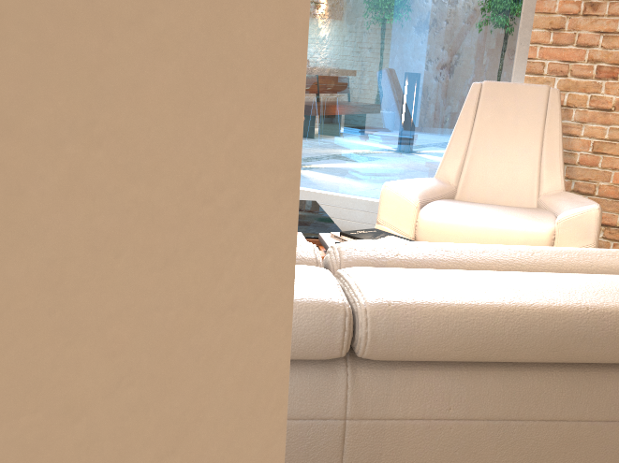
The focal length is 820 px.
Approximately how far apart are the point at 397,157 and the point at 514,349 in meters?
4.17

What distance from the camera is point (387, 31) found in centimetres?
522

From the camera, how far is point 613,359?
1202mm

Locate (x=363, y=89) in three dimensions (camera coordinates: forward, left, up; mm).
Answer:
(5351, -339, 857)

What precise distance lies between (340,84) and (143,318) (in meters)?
4.98

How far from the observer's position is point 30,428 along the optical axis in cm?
48

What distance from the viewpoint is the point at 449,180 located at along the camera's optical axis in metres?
4.38

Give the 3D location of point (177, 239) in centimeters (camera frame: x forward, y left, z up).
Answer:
(57, 9, -1)

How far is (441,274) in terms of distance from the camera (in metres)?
1.28

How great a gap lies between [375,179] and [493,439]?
4.23m

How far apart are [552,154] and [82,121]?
4042 mm

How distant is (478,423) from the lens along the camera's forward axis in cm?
119

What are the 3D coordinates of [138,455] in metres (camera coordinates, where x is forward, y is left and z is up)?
(0.56, 0.12, -0.16)

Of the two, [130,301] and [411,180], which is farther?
[411,180]

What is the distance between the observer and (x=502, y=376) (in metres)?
1.20

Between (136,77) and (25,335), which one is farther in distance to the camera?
(136,77)

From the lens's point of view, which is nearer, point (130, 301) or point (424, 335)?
point (130, 301)

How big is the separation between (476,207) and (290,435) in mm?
2966

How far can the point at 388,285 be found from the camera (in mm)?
1199

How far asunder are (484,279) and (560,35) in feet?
12.0

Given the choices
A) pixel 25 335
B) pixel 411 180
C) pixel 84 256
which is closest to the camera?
pixel 25 335

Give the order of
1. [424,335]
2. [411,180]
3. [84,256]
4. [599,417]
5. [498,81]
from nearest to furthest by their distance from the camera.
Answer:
[84,256], [424,335], [599,417], [411,180], [498,81]

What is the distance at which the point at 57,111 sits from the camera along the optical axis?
0.47 metres
